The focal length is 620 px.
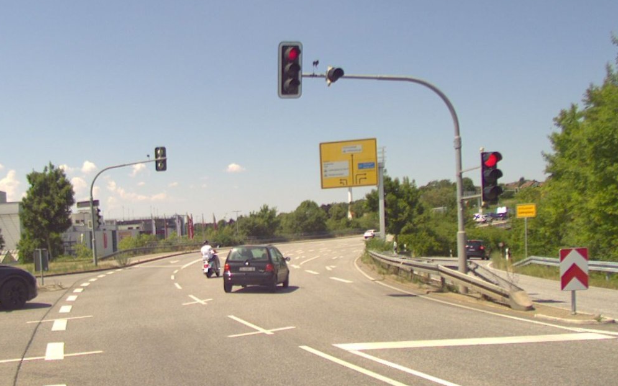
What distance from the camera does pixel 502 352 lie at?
902 cm

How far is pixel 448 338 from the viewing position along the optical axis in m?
10.4

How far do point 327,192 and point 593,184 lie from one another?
84.1 ft

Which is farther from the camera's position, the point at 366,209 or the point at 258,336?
the point at 366,209

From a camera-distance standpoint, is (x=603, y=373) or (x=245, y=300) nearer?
(x=603, y=373)

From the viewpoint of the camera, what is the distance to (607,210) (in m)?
23.3

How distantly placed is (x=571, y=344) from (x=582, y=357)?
3.73 feet

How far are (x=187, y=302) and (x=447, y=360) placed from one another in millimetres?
10322

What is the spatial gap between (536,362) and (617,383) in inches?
48.8

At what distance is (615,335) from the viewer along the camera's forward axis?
11007mm

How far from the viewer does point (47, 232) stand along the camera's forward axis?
46.3 meters

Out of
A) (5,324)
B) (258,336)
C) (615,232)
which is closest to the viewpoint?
(258,336)

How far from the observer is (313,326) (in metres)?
11.9

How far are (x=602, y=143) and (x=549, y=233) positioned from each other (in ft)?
35.0

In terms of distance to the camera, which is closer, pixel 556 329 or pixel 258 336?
pixel 258 336

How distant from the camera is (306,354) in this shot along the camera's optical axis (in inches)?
341

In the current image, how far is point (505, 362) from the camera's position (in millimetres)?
8339

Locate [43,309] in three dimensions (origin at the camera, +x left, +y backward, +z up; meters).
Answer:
(6.85, -15.01, -2.92)

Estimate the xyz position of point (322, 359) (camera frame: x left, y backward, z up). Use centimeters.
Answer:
(-17, -824, -214)

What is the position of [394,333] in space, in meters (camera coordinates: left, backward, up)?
(-1.41, -10.94, -2.35)

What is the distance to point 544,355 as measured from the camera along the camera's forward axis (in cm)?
898

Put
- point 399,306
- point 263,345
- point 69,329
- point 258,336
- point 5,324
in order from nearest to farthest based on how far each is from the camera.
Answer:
1. point 263,345
2. point 258,336
3. point 69,329
4. point 5,324
5. point 399,306

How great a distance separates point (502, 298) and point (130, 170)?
25.6 meters
